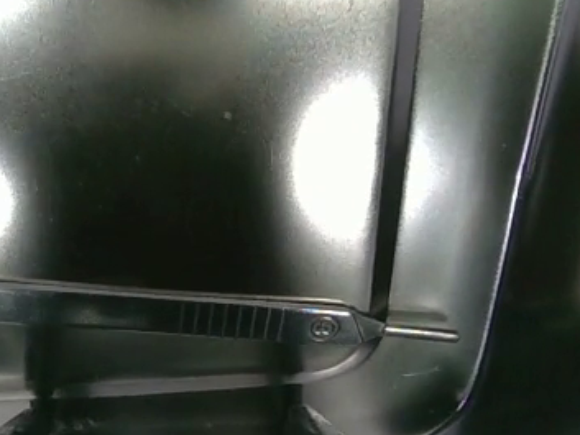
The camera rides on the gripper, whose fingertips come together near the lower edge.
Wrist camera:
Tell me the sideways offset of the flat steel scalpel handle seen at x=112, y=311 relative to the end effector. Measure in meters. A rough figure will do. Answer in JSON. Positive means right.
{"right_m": -0.01}

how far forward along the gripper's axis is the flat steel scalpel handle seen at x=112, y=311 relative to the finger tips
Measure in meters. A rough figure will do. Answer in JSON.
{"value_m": 0.01}

